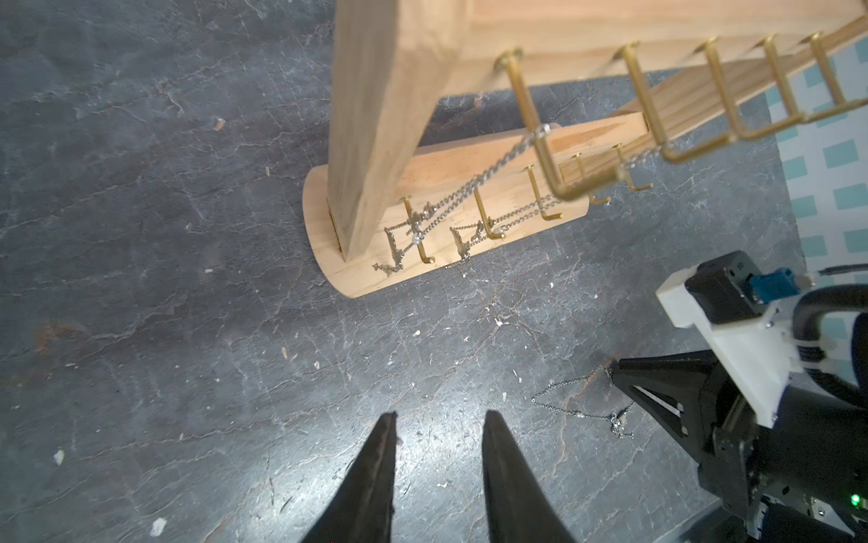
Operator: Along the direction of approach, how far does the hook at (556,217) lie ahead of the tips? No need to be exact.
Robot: 8 inches
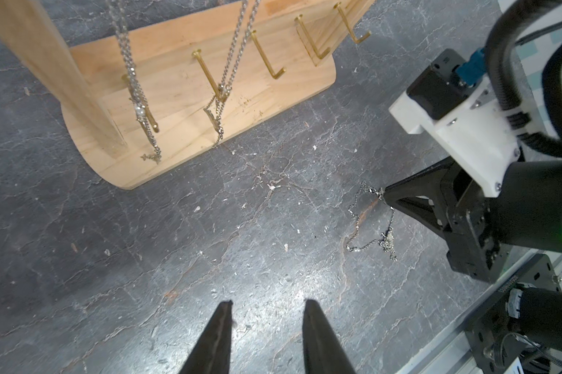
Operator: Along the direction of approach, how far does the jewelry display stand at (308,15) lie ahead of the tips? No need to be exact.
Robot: 6 inches
